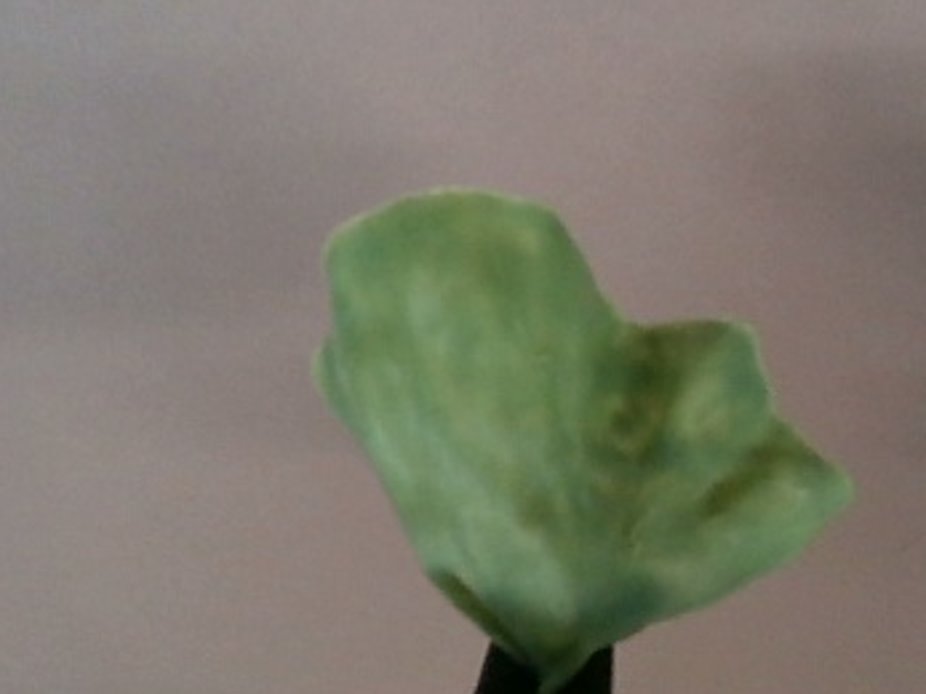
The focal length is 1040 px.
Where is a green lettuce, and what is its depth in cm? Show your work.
Pixel: (591, 471)
Edges: (445, 189), (684, 609)
Apparent size = √((684 - 445)² + (609 - 189)²) = 483 px
Physical size ≈ 6.8 cm
Depth = focal length · physical size / apparent size = 1040 · 6.8 / 483 = 14.6 cm
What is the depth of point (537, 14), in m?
0.307
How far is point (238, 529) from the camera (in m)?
0.392
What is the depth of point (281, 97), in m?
0.322
